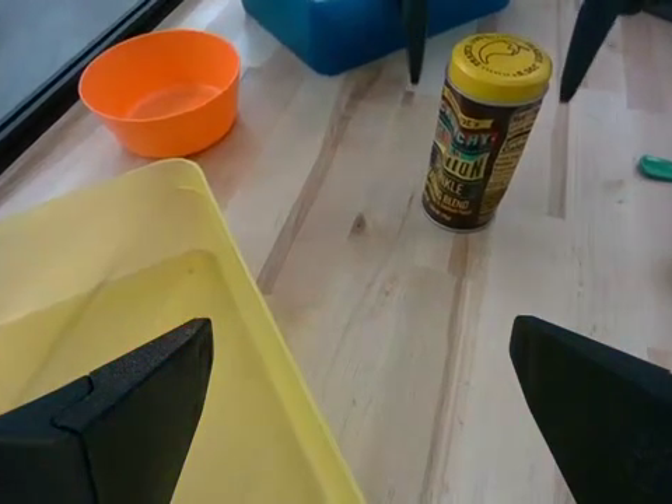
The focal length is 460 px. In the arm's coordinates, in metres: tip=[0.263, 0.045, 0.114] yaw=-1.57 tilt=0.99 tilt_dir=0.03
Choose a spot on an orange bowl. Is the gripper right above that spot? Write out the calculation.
Orange bowl: pixel (157, 86)
Where the gripper would land: (357, 460)
Error right in the picture ~ -0.157 m
Error up in the picture ~ 0.296 m
Picture right, in the arm's axes = (cos(yaw), sin(yaw)) = (cos(-1.57), sin(-1.57)) = (0.001, -1.000)
Picture up, in the arm's axes = (-sin(yaw), cos(yaw)) = (1.000, 0.001)
Move = error right * picture right + error up * picture up = -0.157 * (0.001, -1.000) + 0.296 * (1.000, 0.001) = (0.296, 0.157) m
Goal = tip + move = (0.263, 0.045) + (0.296, 0.157) = (0.559, 0.202) m
Length of the move = sqrt(0.296**2 + 0.157**2) = 0.335 m
Lined up (within 0.02 m)? 0.335 >= 0.02, so no
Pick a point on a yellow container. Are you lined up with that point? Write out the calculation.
Yellow container: pixel (17, 301)
Where the gripper would land: (357, 460)
Error right in the picture ~ -0.194 m
Error up in the picture ~ 0.085 m
Picture right, in the arm's axes = (cos(yaw), sin(yaw)) = (cos(-1.57), sin(-1.57)) = (0.001, -1.000)
Picture up, in the arm's axes = (-sin(yaw), cos(yaw)) = (1.000, 0.001)
Move = error right * picture right + error up * picture up = -0.194 * (0.001, -1.000) + 0.085 * (1.000, 0.001) = (0.085, 0.194) m
Goal = tip + move = (0.263, 0.045) + (0.085, 0.194) = (0.348, 0.239) m
Length of the move = sqrt(0.085**2 + 0.194**2) = 0.212 m
Lined up (within 0.02 m)? 0.212 >= 0.02, so no
